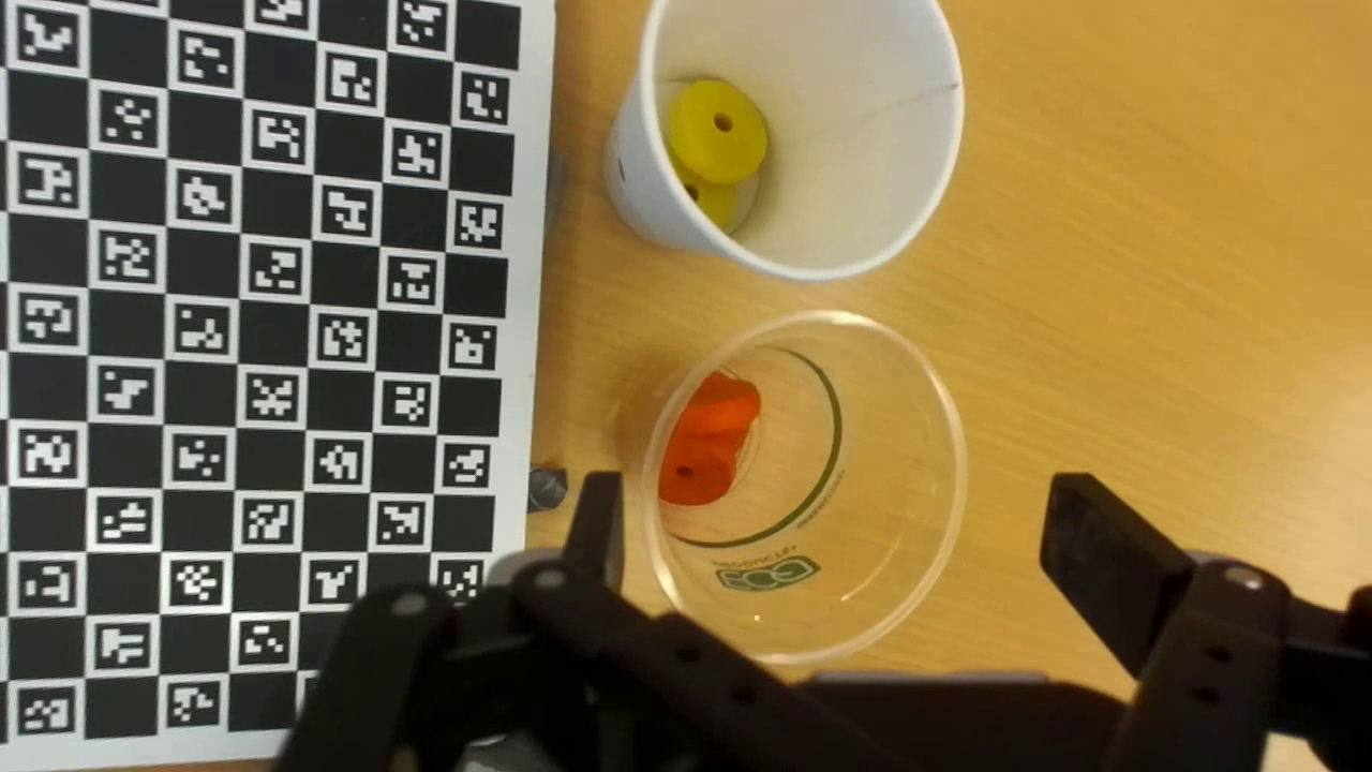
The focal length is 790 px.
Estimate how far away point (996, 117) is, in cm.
32.4
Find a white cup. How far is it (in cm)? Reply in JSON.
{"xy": [845, 71], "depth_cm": 22.7}
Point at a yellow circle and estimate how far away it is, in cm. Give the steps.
Position in the image: (716, 130)
Edges: (679, 94), (756, 171)
Apparent span = sqrt((756 - 679)**2 + (171 - 94)**2) = 109 px
True span ~ 3.6 cm
Distance = focal length * true span / apparent span = 790 * 3.6 / 109 = 26.1 cm
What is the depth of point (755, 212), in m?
0.29
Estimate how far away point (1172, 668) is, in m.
0.09
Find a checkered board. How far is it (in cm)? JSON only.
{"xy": [273, 153], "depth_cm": 23.5}
